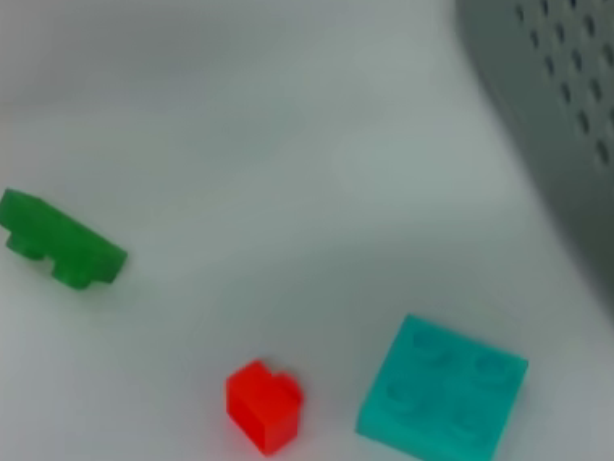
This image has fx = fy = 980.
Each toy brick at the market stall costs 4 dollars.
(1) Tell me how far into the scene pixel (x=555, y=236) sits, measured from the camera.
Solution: 26.9 cm
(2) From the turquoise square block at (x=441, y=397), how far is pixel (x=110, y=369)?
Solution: 8.0 cm
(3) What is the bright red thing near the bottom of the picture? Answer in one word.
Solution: Block
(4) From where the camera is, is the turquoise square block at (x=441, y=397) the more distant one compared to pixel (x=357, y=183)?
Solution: no
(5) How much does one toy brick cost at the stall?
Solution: 4 dollars
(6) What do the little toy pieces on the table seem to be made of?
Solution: They seem to be made of plastic.
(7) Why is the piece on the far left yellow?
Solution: It's actually green, not yellow.
